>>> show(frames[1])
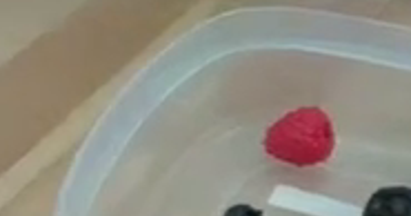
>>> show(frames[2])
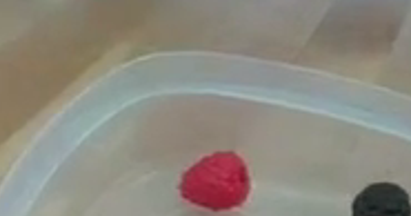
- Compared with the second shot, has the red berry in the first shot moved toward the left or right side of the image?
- right
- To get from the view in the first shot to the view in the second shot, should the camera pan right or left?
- right
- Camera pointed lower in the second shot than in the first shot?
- no
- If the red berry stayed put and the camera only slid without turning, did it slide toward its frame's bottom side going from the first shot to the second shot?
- no
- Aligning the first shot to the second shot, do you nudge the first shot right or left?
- left
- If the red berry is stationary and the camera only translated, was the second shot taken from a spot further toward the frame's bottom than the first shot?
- no
